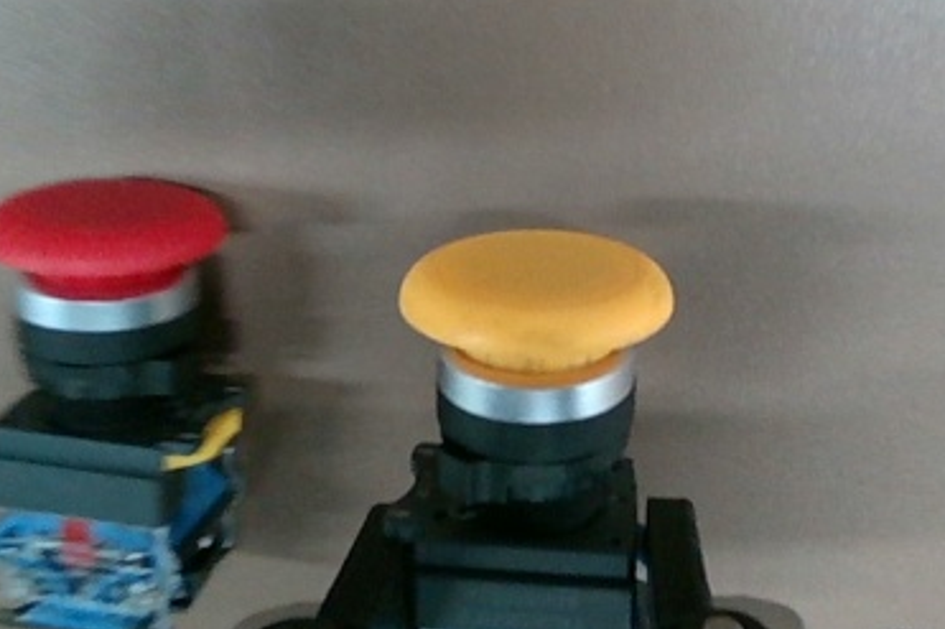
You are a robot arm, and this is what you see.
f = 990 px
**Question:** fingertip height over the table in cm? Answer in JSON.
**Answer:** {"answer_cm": 3.5}

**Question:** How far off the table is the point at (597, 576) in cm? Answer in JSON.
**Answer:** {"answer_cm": 5.4}

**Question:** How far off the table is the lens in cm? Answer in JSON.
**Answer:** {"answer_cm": 18.1}

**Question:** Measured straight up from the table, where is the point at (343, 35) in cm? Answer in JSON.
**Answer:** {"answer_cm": 0.0}

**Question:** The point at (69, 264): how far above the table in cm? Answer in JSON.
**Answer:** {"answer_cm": 3.2}

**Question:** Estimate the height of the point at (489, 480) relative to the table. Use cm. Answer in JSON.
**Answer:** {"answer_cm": 5.4}

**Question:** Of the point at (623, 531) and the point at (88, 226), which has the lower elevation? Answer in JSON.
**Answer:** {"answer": "point at (88, 226)"}

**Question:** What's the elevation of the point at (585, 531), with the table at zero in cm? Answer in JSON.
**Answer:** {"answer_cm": 5.0}

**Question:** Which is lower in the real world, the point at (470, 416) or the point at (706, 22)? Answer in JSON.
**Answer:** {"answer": "point at (706, 22)"}

